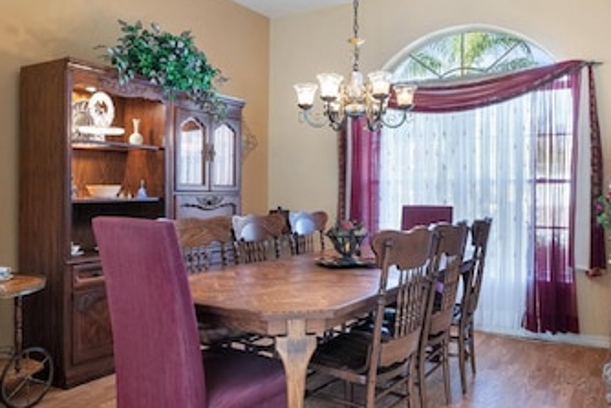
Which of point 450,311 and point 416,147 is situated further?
point 416,147

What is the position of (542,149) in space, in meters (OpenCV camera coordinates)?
(1.91, -0.45, 3.93)

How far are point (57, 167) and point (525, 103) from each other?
346cm

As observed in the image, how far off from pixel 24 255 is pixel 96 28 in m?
1.68

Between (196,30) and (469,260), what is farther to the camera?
(196,30)

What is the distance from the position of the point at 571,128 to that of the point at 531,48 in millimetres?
804

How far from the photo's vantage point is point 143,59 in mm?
3413

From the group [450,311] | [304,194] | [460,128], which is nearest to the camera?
[450,311]

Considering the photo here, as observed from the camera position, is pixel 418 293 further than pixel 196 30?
No

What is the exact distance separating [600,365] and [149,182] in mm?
3498

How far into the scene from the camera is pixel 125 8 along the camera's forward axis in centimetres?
395

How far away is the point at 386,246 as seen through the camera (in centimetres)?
201

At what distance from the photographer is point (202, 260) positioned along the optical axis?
296cm

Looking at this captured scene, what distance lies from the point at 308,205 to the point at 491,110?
2.06 metres

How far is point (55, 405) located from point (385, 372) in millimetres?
1915

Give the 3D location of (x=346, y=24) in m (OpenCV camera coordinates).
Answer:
(0.42, -1.80, 4.94)

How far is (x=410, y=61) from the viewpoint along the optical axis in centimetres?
470

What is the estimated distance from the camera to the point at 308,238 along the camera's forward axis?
414 centimetres

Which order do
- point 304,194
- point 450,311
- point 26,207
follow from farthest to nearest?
point 304,194, point 26,207, point 450,311

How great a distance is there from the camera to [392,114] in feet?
15.3

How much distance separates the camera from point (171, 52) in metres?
3.56

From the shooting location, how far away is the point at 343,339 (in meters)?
2.60

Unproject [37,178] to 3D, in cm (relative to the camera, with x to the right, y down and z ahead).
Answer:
(-165, -17, 325)
